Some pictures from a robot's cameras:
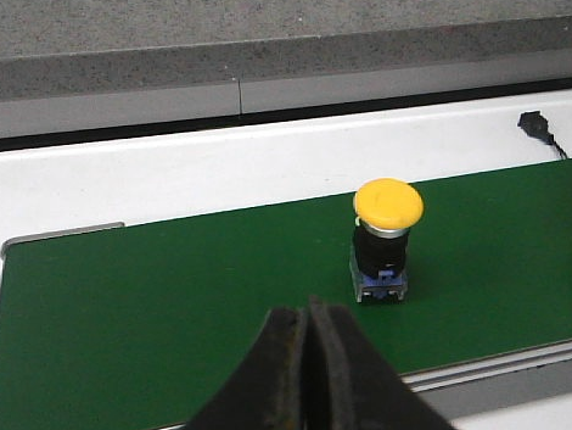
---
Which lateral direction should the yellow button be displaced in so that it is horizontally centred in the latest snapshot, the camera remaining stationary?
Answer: Left
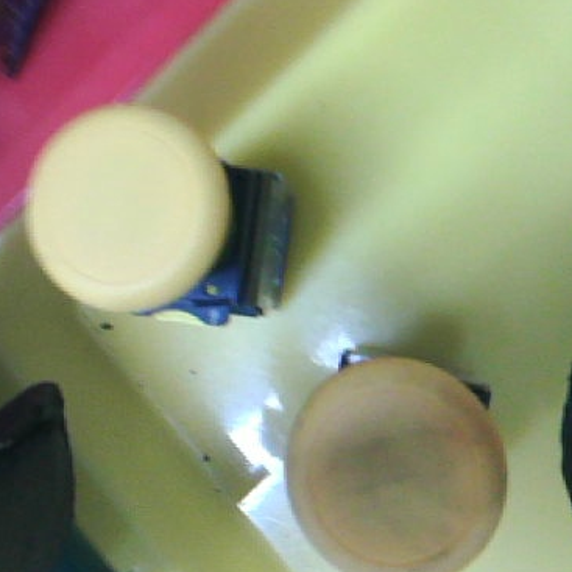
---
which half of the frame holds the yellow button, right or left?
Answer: Left
